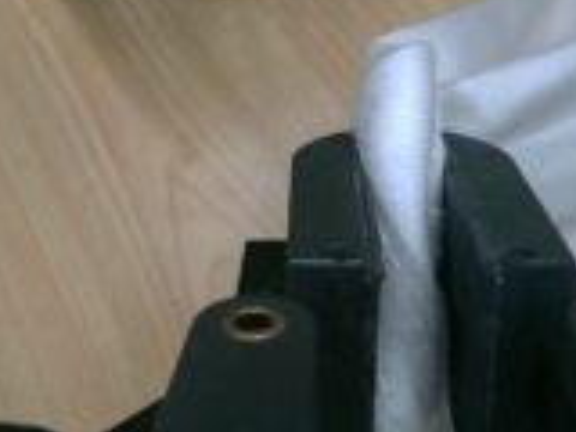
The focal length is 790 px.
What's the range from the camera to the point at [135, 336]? Approximately 7.7 inches.
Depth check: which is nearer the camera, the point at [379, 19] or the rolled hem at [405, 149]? The rolled hem at [405, 149].
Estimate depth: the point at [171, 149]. Approximately 8.9 inches.
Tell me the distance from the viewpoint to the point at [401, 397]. Approximately 3.4 inches.
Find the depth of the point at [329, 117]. Approximately 9.2 inches.
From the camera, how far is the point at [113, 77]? Approximately 9.5 inches.
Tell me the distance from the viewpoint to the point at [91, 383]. Approximately 7.5 inches.
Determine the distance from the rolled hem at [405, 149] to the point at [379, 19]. Approximately 6.6 inches.
